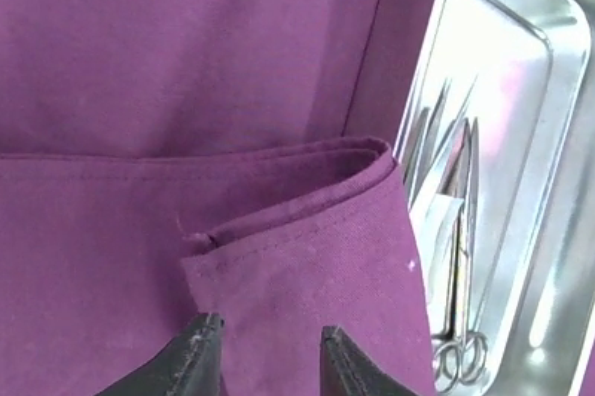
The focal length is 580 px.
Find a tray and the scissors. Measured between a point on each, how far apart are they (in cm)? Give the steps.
Tray: pixel (561, 8), depth: about 30.1 cm
Scissors: pixel (458, 347), depth: about 30.3 cm
Offset across the image: about 18.5 cm
Depth offset = 30.3 - 30.1 = 0.2 cm
Total distance = sqrt(offset across the image^2 + depth offset^2) = sqrt(18.5^2 + 0.2^2) = 18.5 cm
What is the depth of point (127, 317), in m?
0.212
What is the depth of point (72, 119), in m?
0.192
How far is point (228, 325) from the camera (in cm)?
17.7
